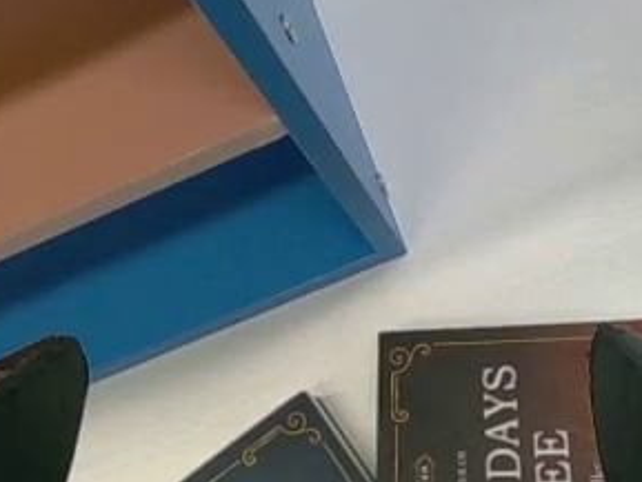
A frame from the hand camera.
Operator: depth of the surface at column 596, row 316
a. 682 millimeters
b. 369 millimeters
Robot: b.
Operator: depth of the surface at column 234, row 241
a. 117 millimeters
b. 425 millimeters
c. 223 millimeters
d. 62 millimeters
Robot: b.
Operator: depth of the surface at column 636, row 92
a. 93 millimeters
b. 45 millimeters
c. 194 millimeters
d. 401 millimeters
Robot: d.
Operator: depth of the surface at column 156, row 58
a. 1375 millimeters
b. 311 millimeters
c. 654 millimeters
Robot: b.
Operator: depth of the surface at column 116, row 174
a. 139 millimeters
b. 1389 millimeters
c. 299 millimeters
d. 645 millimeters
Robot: c.
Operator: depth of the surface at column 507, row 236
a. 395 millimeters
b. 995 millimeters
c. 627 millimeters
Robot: a.
